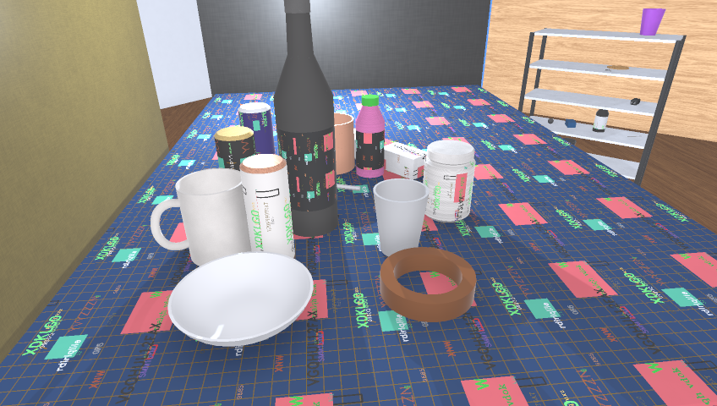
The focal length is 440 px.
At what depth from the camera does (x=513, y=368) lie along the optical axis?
403 millimetres

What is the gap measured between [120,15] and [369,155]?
2.783 ft

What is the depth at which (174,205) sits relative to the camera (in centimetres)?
52.3

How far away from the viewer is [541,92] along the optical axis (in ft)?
7.217

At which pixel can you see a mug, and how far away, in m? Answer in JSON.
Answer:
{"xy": [208, 215], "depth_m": 0.514}

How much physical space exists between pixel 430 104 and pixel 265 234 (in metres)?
0.845

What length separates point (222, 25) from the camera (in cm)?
129.8

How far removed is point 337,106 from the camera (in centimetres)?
122.6

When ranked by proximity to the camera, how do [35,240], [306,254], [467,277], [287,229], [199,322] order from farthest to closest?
1. [35,240]
2. [306,254]
3. [287,229]
4. [467,277]
5. [199,322]

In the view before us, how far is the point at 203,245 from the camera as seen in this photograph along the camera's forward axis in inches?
21.01

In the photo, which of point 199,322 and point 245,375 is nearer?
point 245,375

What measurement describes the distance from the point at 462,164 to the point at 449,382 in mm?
306

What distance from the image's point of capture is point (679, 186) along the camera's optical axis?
2.246m

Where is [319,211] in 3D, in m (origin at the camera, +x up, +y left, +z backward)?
(-0.011, 0.053, -0.597)

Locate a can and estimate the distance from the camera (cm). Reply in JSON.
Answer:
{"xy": [268, 204], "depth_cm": 50.2}

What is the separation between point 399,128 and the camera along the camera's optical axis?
1.042m

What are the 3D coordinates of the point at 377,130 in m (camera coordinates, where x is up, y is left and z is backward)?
(0.123, -0.032, -0.753)

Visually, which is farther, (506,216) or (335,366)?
(506,216)

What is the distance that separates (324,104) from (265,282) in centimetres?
22.4

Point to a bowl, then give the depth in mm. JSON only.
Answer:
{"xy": [240, 298], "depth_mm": 490}
